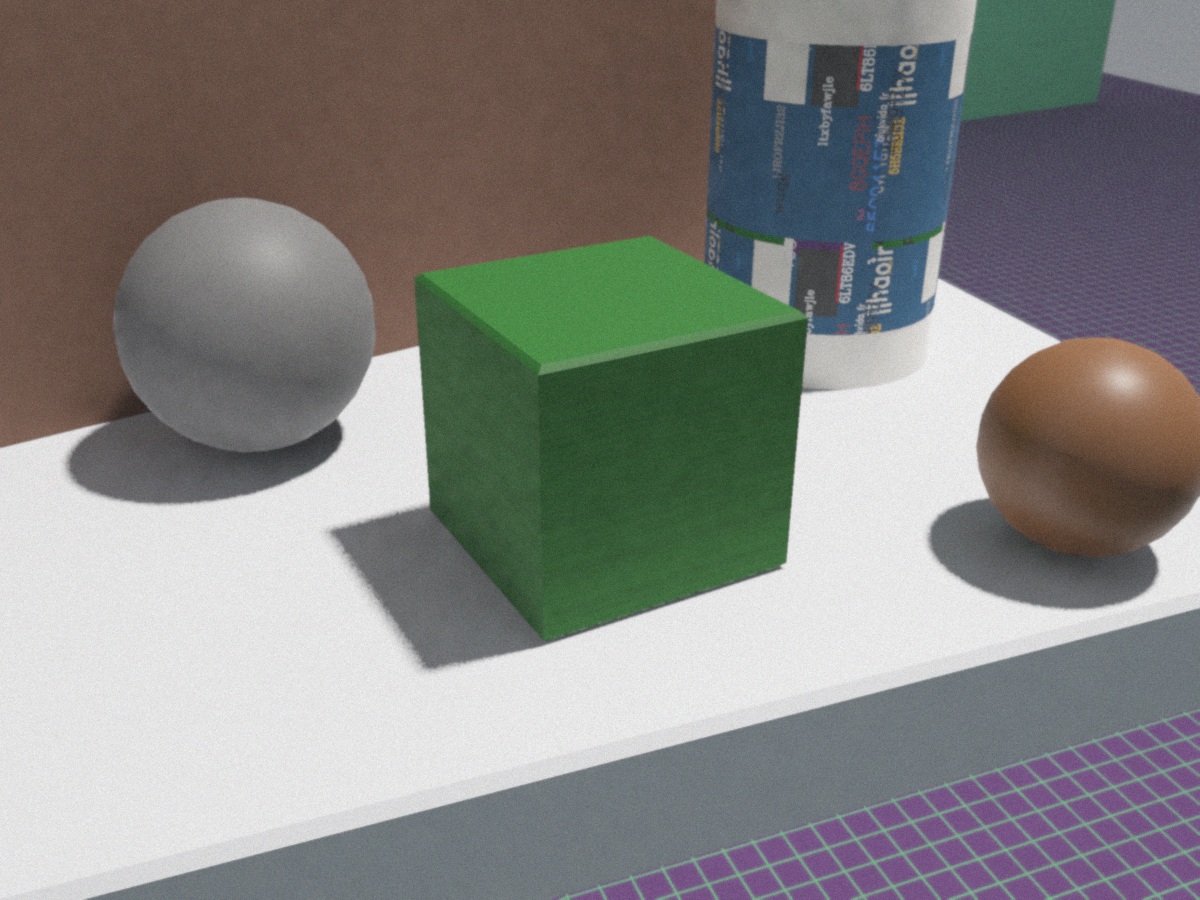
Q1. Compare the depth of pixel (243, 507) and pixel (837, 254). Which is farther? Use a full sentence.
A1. Checking pixel (243, 507) against pixel (837, 254), the farther from the camera turns out to be pixel (837, 254).

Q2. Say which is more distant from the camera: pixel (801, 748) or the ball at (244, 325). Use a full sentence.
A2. In terms of distance to the camera, between pixel (801, 748) and the ball at (244, 325) the larger belongs to the ball at (244, 325).

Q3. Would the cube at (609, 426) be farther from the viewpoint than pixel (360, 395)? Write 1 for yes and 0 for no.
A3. 0

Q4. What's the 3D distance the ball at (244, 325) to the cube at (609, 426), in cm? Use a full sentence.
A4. The distance of the ball at (244, 325) from the cube at (609, 426) is about 8.9 cm.

